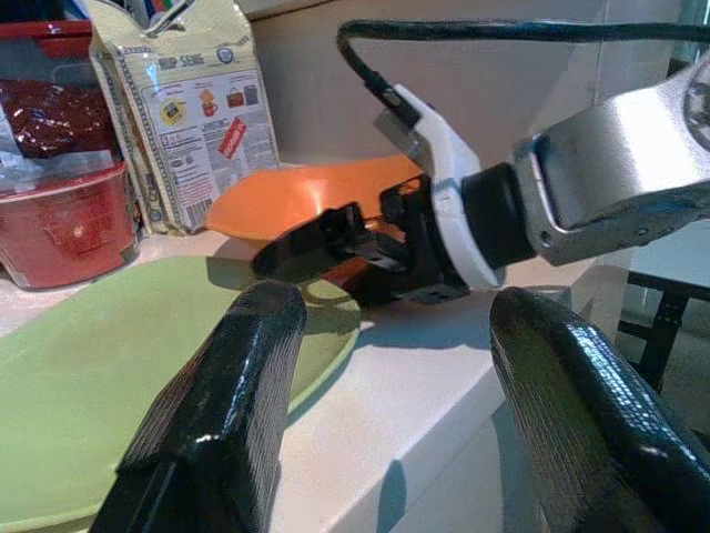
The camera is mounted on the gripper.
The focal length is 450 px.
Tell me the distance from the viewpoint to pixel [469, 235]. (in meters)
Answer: The depth is 0.193 meters.
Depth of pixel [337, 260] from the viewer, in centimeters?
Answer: The depth is 21.5 centimeters.
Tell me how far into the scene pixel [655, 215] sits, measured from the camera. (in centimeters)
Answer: Looks like 17.0 centimeters.
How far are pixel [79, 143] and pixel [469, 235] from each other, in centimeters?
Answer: Straight line: 41.2 centimeters.
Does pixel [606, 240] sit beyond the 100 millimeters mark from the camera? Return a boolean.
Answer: true
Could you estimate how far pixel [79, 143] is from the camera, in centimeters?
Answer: It's roughly 43.4 centimeters from the lens.
